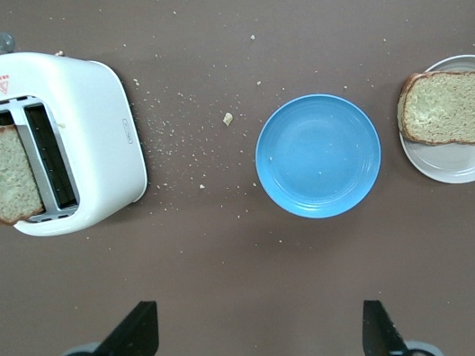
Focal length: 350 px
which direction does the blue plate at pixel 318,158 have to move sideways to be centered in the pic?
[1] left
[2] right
1
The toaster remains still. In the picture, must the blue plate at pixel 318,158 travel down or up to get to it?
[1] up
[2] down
1
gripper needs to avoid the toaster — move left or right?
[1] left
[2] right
2
